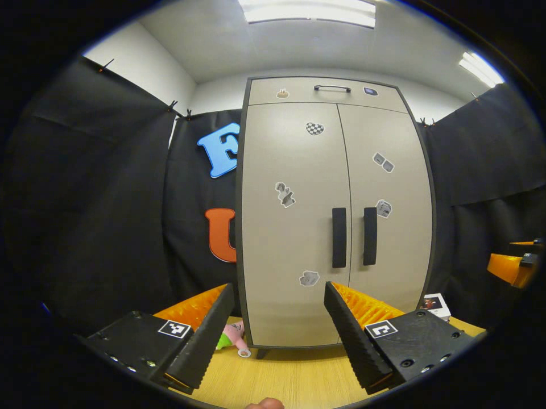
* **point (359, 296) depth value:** 106 millimeters
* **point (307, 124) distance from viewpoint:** 406 millimeters
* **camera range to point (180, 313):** 82 millimeters
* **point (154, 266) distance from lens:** 680 millimeters
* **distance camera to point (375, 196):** 363 millimeters
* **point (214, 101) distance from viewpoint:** 1059 millimeters
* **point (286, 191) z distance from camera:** 392 millimeters
